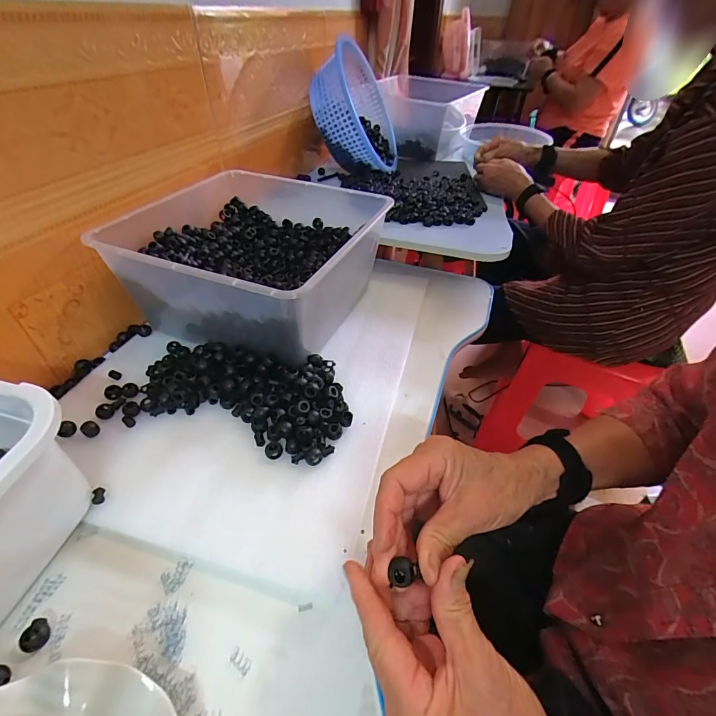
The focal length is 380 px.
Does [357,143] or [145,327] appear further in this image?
[357,143]

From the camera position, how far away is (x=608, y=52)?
1.552 meters

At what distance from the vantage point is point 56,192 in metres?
0.420

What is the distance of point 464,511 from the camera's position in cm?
25.7

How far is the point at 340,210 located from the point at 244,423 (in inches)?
22.10

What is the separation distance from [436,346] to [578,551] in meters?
0.290

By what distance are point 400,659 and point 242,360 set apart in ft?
1.109

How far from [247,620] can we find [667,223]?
0.763 m

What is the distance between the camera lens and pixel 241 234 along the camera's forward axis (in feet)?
2.056

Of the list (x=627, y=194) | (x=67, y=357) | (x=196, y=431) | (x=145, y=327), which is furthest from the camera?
(x=627, y=194)

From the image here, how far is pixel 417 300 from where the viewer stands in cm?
62.3

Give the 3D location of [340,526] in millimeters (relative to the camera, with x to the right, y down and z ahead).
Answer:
(-15, 153, 349)

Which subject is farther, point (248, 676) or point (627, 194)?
point (627, 194)

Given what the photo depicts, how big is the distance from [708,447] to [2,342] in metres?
0.638

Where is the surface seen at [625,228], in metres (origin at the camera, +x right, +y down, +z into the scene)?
(0.441, -0.213, 0.632)

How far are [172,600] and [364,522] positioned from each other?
0.548 ft

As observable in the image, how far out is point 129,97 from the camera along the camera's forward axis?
475 millimetres

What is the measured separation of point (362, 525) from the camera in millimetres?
355

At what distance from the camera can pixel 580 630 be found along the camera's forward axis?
0.311 meters

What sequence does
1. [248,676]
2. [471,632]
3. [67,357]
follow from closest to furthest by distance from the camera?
[471,632] → [248,676] → [67,357]

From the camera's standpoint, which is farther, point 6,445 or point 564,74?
point 564,74

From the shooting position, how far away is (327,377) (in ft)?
1.492

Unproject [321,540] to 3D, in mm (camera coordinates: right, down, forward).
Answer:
(-32, 161, 338)
